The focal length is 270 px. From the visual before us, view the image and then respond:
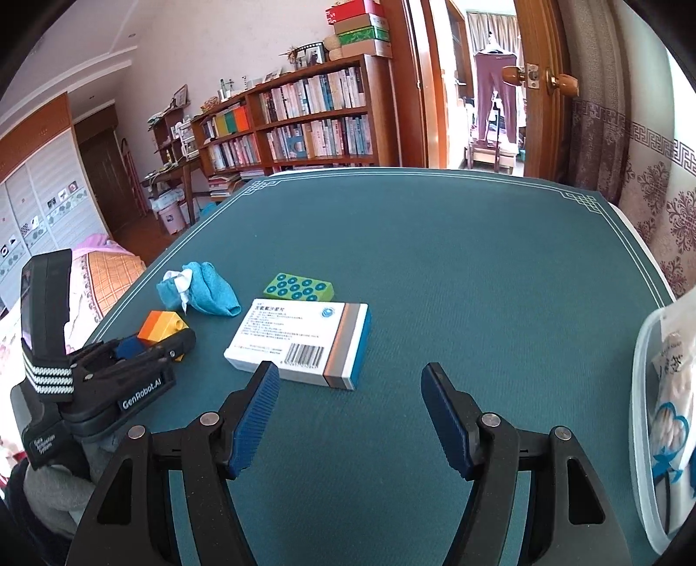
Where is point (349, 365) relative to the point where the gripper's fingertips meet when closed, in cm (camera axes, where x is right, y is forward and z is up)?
(0.0, 3.4, -0.8)

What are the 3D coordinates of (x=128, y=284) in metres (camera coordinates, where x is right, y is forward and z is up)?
(-1.059, 0.966, 0.048)

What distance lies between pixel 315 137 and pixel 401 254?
130.5cm

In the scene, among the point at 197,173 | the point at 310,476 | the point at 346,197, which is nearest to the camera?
the point at 310,476

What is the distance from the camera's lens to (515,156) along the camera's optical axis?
7.992 ft

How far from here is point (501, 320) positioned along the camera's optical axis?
0.617 ft

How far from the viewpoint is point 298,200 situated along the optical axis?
42.2 cm

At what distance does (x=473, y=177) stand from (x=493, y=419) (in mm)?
434

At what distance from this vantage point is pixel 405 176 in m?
0.421

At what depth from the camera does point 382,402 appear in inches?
6.36

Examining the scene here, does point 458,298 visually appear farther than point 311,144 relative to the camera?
No

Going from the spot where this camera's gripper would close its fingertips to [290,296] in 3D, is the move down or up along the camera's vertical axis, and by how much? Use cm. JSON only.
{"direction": "up", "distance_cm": 3.5}

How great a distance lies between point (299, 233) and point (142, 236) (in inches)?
141.34

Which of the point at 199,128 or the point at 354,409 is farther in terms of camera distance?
the point at 199,128

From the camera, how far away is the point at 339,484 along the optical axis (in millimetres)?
126

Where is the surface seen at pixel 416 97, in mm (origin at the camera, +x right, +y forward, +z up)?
(328, 1002, 949)

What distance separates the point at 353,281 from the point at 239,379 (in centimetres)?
13.6

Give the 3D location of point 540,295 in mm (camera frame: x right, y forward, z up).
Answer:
(173, 196, -1)

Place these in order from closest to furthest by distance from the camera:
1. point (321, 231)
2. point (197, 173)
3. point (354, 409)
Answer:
point (354, 409) → point (321, 231) → point (197, 173)

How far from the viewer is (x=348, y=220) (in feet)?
1.118

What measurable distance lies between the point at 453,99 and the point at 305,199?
2596mm

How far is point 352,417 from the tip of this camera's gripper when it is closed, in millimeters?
50

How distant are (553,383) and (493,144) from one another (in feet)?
10.199

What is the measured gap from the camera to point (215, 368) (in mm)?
201

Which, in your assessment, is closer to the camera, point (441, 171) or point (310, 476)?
point (310, 476)

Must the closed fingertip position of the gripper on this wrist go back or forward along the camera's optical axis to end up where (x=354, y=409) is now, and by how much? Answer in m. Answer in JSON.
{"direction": "forward", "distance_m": 0.032}

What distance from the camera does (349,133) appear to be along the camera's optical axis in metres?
1.157
